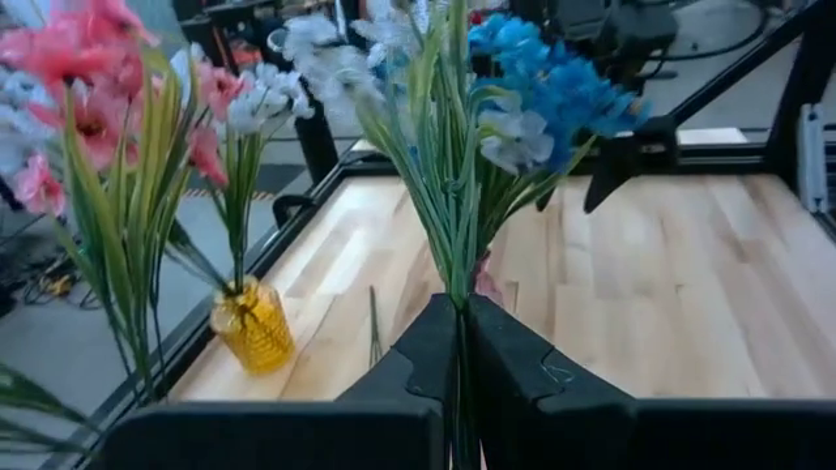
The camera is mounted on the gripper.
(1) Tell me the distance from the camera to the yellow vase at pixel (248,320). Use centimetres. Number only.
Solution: 43.6
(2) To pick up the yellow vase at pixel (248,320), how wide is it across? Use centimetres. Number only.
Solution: 6.6
